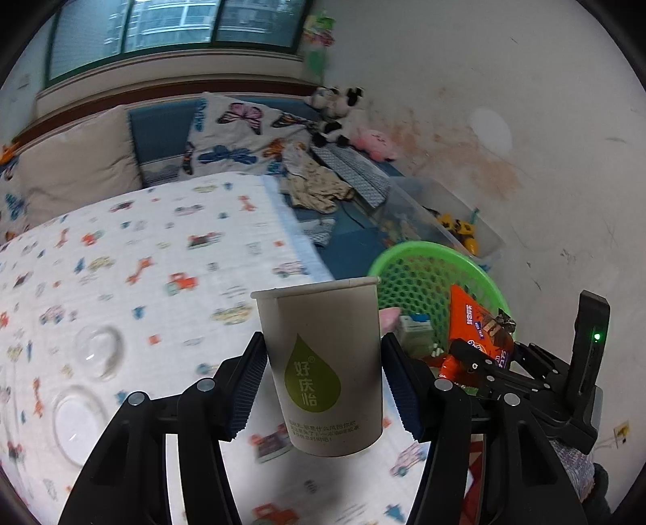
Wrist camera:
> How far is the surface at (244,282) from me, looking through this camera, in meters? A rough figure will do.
0.31m.
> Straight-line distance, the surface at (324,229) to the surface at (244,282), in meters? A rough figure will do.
0.61m.
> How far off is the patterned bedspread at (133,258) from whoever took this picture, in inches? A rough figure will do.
11in.
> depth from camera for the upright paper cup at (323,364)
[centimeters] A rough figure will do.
9cm.
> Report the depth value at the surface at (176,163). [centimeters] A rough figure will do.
91cm.
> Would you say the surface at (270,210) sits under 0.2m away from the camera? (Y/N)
N.
